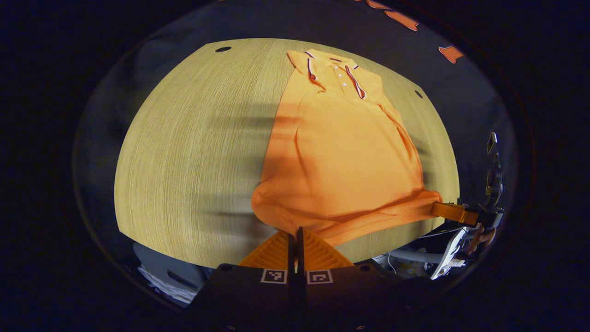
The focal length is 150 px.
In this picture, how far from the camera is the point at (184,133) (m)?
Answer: 0.204 metres
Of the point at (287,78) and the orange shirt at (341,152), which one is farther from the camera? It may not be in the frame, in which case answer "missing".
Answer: the point at (287,78)
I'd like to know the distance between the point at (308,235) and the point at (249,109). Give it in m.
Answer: 0.245 metres
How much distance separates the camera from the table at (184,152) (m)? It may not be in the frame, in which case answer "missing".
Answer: 0.195 metres
